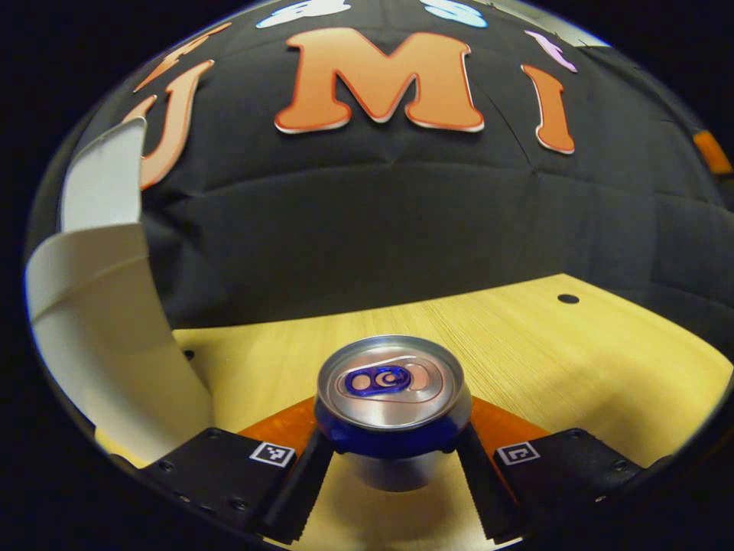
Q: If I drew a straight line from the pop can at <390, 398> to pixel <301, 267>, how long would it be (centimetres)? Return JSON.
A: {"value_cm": 42.1}
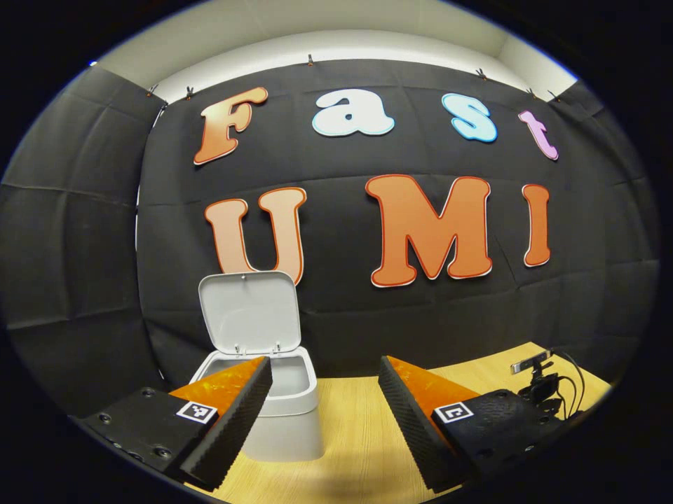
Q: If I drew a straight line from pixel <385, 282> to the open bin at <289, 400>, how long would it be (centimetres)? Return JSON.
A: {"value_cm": 42.2}
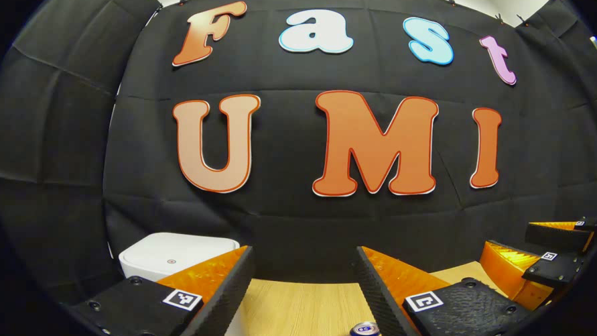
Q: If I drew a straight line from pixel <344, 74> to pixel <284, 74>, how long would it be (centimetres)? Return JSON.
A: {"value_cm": 18.6}
